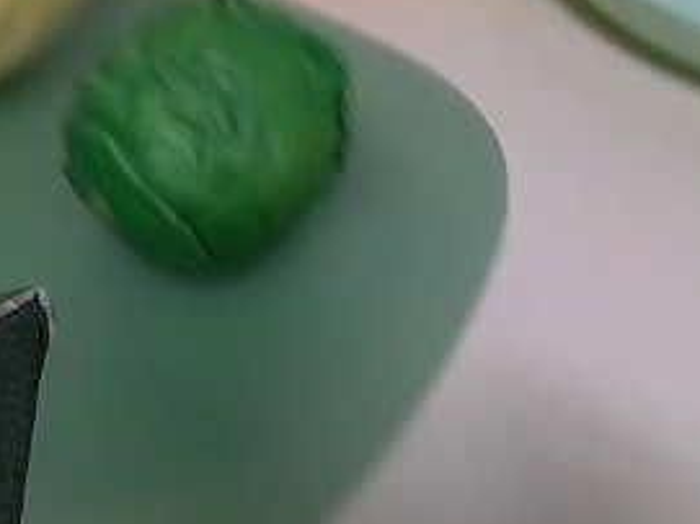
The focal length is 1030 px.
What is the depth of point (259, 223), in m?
0.202
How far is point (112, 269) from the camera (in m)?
0.221
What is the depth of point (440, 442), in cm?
19.8
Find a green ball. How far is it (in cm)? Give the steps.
Location: (207, 127)
Edges: (122, 233), (296, 24)
Size in the image = sqrt((296 - 122)**2 + (233 - 24)**2) = 272 px
True size ~ 5.4 cm
Distance = focal length * true size / size in the image = 1030 * 5.4 / 272 = 20.4 cm
